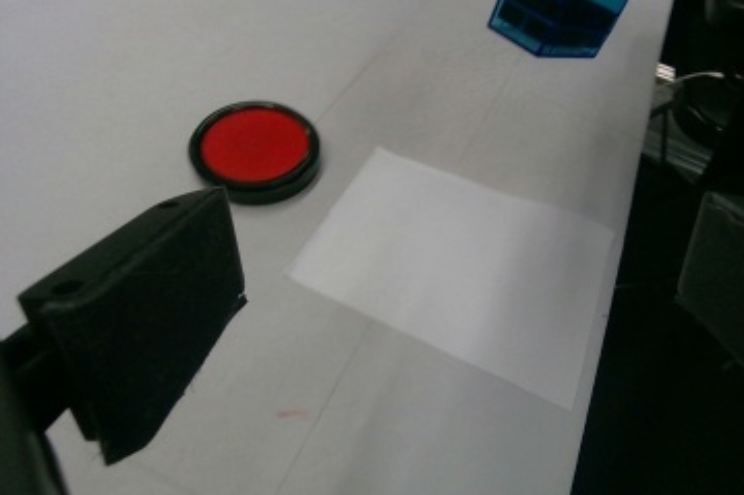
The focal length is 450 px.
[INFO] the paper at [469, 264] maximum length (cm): 15
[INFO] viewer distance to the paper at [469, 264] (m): 0.24
